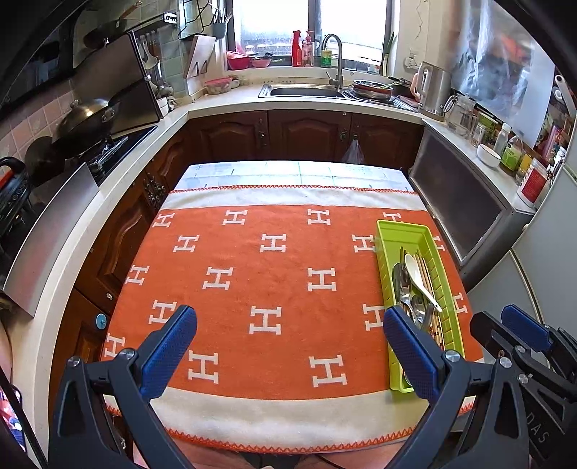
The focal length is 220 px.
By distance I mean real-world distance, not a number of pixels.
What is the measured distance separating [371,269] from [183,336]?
34.4 cm

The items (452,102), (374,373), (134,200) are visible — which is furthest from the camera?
(452,102)

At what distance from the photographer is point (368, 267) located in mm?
377

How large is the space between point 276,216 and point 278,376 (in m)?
0.307

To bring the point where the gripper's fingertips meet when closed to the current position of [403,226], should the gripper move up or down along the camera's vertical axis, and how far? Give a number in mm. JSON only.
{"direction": "up", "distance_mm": 70}

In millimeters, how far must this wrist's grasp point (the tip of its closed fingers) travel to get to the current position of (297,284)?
228

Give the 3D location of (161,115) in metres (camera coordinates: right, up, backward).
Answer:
(-0.524, 0.539, -0.703)

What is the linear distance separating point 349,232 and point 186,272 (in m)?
0.318

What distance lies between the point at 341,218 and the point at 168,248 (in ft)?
1.191

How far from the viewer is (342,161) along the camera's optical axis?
982 millimetres

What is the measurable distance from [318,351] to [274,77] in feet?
4.718

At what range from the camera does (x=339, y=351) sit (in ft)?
0.930

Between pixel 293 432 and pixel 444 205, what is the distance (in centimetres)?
93.1

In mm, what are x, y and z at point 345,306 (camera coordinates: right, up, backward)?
(91, -95, -330)

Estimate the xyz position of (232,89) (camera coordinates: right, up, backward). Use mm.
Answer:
(-321, 906, -1032)

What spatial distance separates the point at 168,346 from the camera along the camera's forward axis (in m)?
0.079

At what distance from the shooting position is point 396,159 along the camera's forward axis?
97.9 cm

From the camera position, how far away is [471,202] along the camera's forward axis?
1.907 ft

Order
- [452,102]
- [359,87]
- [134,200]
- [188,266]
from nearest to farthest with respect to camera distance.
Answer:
[188,266] < [134,200] < [452,102] < [359,87]

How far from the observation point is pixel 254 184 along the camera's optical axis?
537 mm

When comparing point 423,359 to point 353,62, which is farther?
point 353,62

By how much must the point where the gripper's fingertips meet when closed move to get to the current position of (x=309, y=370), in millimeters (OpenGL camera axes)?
(30, -135, -136)

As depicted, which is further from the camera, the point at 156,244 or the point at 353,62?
the point at 353,62

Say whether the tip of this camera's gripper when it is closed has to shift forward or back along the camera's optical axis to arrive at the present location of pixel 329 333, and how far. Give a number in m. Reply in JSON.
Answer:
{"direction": "forward", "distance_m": 0.171}

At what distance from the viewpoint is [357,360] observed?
272mm

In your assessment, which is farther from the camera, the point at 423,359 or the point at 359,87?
the point at 359,87

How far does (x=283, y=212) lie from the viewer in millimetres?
465
